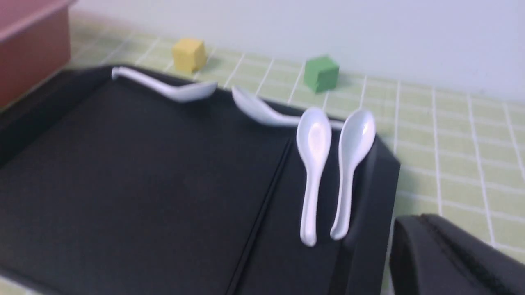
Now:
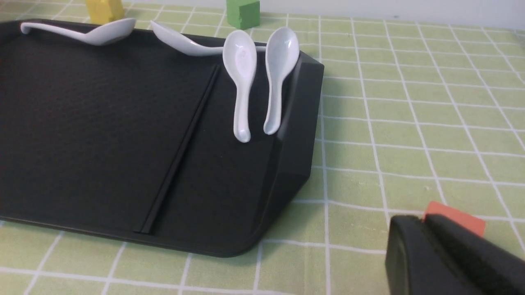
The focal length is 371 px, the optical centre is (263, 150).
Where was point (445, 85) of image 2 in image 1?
out of view
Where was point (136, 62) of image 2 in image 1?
[213, 126]
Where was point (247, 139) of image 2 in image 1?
[312, 243]
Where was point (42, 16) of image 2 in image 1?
[130, 57]
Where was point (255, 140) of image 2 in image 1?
[320, 243]
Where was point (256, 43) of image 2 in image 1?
[330, 119]
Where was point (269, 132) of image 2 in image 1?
[336, 236]
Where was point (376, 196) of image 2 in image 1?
out of view
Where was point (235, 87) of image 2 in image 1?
[306, 172]
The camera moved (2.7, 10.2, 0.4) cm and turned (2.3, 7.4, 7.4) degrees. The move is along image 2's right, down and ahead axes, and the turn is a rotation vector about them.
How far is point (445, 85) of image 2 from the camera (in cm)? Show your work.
Same point in image 1: out of view, so can't triangulate
Depth ≈ 41.1 cm
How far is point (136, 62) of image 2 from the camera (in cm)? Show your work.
Same point in image 1: (213, 126)
Lens distortion: small
Corrected for the turn = (213, 126) rotated by (-2.3, -7.4, -7.4) degrees = (161, 150)
Shift in y = 150 − 62 = 88 px
Pixels from centre = 150 − 150 = 0 px
Depth = (focal length × move down − pixels from centre × move ahead) ÷ shift = (371 × 10.2 − 0 × 0.4) ÷ 88 = (3784.2 − 0) ÷ 88 = 3784.2 ÷ 88 = 43.0 cm
